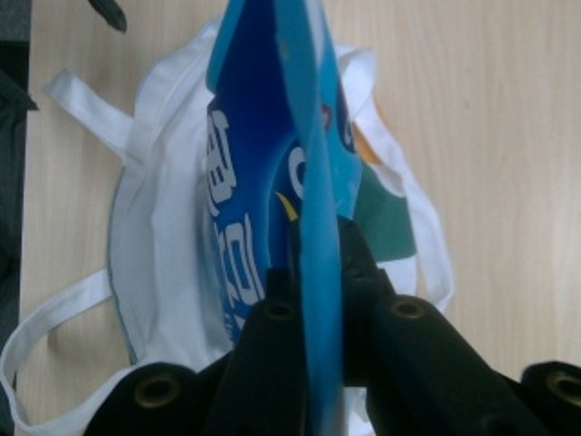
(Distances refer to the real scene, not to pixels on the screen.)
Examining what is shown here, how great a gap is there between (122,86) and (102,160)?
0.214ft

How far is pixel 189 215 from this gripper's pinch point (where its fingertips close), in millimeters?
178

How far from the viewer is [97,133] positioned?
0.870 feet

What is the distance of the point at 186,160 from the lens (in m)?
0.282

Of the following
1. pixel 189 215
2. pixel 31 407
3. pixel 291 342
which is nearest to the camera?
pixel 291 342

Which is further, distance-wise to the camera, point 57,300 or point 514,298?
point 514,298

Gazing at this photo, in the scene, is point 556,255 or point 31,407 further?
point 556,255

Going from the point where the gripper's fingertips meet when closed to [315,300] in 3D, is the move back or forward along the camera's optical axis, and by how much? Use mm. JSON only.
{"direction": "back", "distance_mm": 39}

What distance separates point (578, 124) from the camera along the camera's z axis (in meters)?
0.395

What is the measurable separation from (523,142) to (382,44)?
167 mm

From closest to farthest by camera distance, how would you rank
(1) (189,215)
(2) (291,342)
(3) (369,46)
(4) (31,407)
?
(2) (291,342) < (1) (189,215) < (4) (31,407) < (3) (369,46)

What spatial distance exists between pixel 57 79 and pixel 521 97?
40.6 cm

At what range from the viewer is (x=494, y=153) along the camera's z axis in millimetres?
379

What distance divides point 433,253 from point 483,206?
0.091m

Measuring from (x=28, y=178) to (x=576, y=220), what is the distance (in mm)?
500

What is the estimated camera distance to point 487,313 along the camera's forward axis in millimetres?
370

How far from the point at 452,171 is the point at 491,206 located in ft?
0.163

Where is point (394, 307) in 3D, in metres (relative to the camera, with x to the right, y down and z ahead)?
(0.019, 0.016, 0.072)

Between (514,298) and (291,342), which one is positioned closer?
(291,342)

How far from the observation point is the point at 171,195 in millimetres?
283

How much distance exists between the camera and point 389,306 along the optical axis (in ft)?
0.240

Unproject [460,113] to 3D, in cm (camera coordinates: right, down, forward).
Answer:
(16.0, -9.9, 37.5)

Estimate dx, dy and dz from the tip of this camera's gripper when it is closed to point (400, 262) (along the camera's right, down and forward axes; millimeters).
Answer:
(84, 30, 214)

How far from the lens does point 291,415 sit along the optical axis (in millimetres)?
50

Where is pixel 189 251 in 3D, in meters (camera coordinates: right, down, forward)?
(-0.069, 0.023, 0.271)

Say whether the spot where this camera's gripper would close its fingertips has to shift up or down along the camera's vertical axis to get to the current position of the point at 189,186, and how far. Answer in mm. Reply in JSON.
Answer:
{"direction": "up", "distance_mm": 29}

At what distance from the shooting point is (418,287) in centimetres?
33.6
